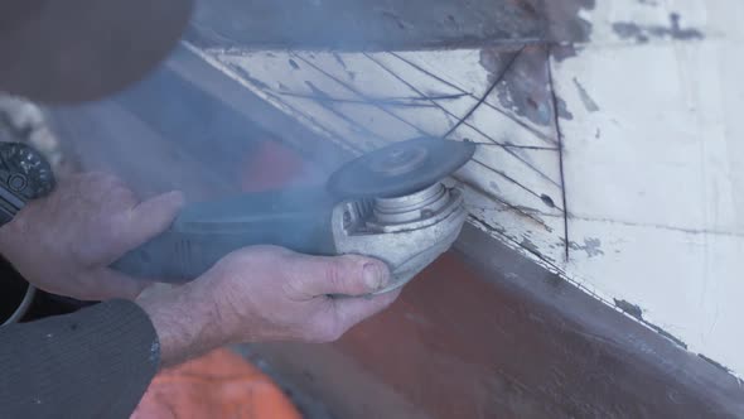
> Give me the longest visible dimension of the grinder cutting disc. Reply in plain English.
That's around 120 mm.
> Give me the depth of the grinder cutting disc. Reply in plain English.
The grinder cutting disc sits about 970 mm away.
